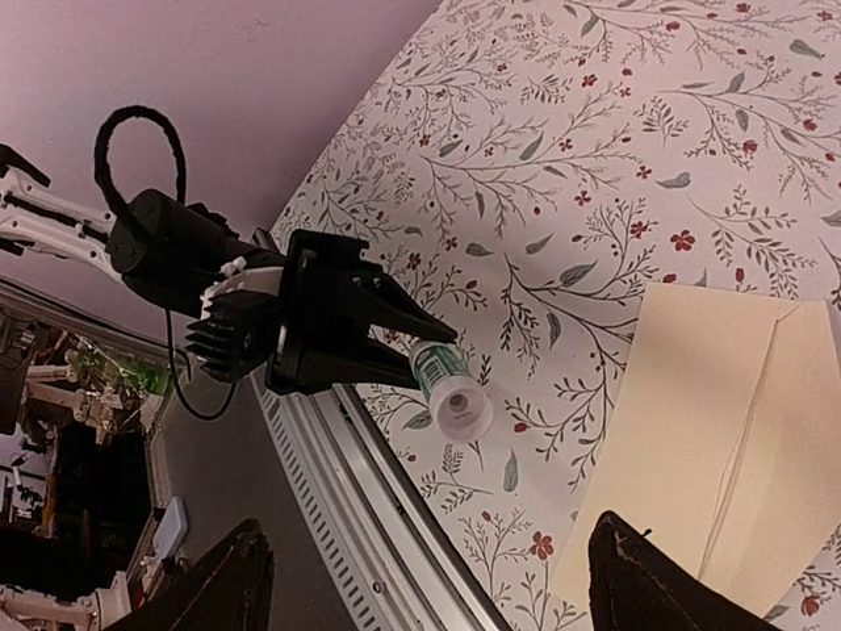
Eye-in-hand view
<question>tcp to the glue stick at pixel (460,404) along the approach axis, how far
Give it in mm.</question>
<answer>About 82 millimeters</answer>
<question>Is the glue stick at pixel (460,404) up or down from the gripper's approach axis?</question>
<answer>Down</answer>
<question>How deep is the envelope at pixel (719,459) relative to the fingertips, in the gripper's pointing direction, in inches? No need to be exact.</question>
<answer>About 4 inches</answer>
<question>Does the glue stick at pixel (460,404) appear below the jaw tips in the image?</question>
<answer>No</answer>
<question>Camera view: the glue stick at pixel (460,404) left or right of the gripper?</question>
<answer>Right</answer>
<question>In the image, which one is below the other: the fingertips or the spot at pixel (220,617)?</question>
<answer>The spot at pixel (220,617)</answer>
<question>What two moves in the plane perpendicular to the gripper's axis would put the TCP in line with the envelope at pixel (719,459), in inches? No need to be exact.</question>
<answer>7 inches to the right; 3 inches down</answer>
